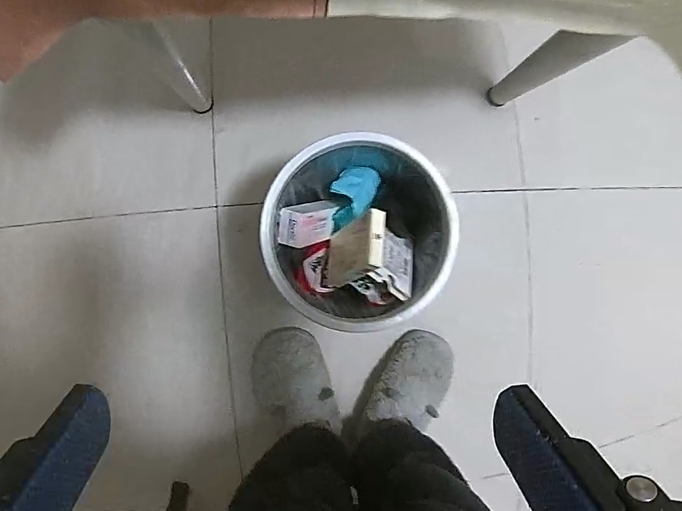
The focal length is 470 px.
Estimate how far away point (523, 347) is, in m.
0.87
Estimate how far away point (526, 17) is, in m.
0.39
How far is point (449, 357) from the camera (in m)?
0.83
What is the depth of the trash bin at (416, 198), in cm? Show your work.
Physical size ≈ 24.8 cm
Opposite edges: (304, 149), (414, 315)
Size in pixels = √((414 - 304)² + (315 - 149)²) = 199 px
Depth = focal length · physical size / size in pixels = 470 · 24.8 / 199 = 58.6 cm
